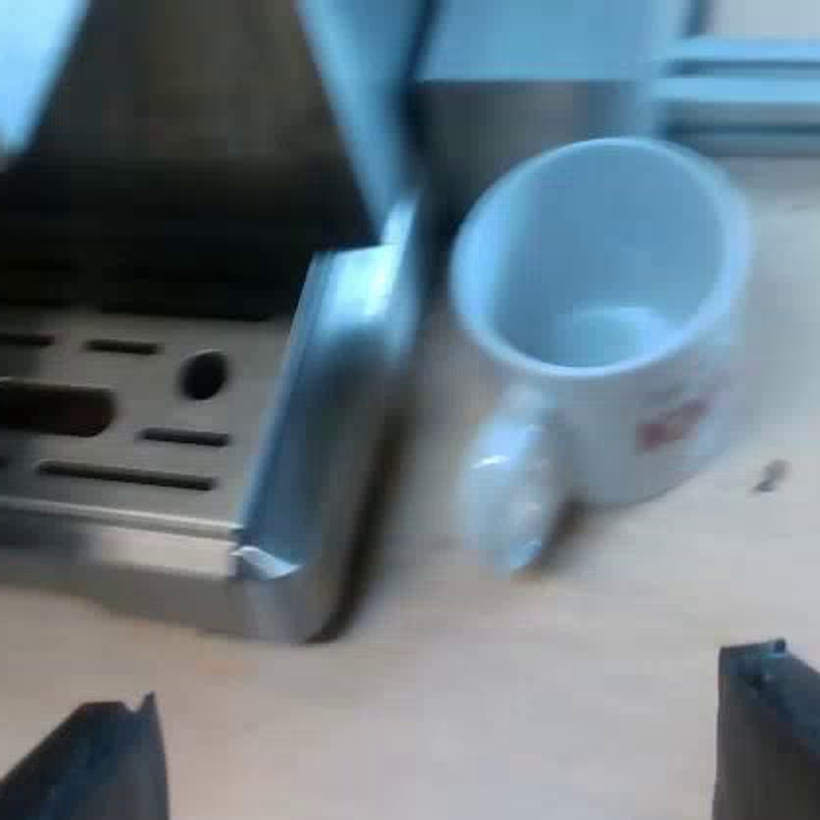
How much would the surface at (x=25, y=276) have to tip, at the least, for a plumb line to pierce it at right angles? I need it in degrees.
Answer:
1 degree.
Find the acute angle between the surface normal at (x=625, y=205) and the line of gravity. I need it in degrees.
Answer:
80 degrees.
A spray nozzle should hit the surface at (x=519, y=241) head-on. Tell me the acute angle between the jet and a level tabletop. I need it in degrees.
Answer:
8 degrees.
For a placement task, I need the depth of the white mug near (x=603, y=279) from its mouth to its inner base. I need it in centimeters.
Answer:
8.1 centimetres.
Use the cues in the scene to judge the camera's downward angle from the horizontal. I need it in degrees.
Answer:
59 degrees.
